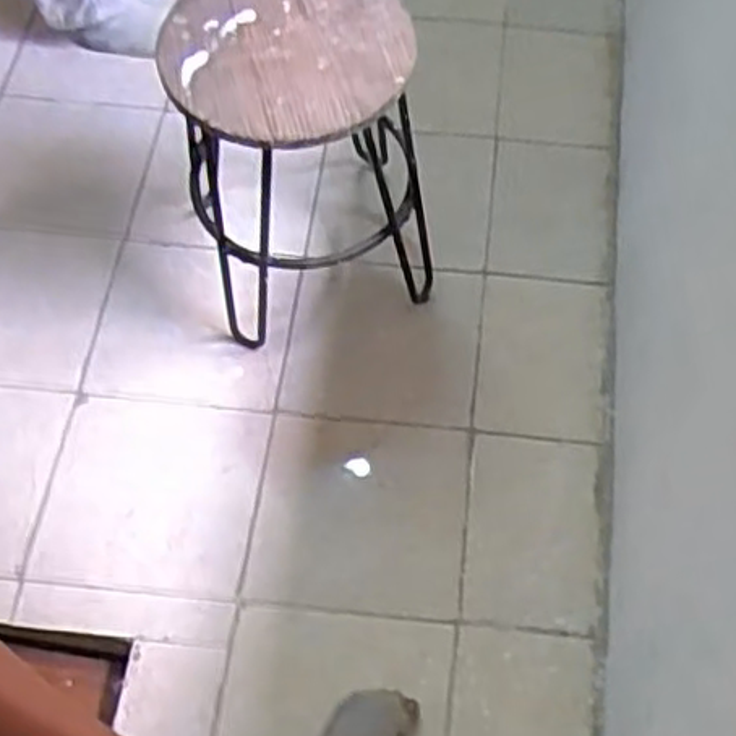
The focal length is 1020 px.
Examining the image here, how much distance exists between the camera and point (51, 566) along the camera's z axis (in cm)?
144.7

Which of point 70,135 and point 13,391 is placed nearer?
point 13,391

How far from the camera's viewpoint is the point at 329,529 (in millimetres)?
1457

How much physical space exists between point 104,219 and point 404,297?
1.719 ft

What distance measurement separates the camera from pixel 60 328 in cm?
168.1

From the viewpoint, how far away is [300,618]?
1.388m

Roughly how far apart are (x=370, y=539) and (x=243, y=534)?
0.588 feet

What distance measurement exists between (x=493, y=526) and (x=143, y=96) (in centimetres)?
100.6

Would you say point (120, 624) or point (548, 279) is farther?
point (548, 279)

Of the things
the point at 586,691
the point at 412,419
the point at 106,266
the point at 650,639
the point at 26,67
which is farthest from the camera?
the point at 26,67

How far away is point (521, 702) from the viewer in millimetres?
1307

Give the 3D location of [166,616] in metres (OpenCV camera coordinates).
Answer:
(-0.268, 0.334, 1.371)

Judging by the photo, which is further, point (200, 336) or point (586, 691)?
point (200, 336)

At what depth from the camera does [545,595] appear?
138.3 centimetres

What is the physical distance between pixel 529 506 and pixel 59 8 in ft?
3.949

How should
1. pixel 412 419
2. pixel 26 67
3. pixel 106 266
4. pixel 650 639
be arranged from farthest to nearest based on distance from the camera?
1. pixel 26 67
2. pixel 106 266
3. pixel 412 419
4. pixel 650 639

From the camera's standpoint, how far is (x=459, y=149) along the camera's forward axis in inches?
71.00

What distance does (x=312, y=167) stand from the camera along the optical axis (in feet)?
5.867

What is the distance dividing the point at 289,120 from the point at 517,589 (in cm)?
68.8

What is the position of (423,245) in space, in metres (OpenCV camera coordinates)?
(0.090, -0.191, 1.612)

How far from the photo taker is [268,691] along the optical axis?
4.495ft

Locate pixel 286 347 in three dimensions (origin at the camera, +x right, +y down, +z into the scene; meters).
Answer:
(-0.126, -0.030, 1.608)

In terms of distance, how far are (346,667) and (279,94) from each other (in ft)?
2.452
